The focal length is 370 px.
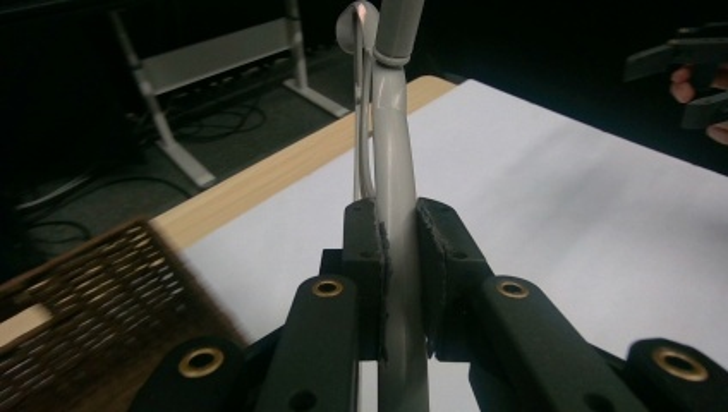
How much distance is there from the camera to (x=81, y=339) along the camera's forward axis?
311 mm

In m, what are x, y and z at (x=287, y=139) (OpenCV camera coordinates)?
(-0.364, -0.316, 1.774)

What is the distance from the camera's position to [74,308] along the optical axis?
0.968 ft

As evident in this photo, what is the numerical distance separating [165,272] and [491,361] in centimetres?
34.6

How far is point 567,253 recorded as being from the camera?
42.8cm

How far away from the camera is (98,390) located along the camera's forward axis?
12.21 inches

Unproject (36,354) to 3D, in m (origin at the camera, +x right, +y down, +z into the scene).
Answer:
(-0.256, 0.116, 0.289)

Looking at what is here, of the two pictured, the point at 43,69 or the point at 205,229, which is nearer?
the point at 205,229

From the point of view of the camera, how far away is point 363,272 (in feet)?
0.257

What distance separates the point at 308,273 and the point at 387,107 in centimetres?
30.5

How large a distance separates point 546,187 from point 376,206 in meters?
0.470

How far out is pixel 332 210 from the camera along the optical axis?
473mm

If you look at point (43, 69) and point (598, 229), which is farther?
point (43, 69)

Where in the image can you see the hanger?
(395,196)

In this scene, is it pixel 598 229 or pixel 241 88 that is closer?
pixel 598 229

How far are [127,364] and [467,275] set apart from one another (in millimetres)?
361

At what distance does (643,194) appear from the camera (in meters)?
0.498

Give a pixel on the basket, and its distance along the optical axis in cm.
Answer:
[81, 301], 29.7 cm

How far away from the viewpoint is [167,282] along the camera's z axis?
0.348 meters
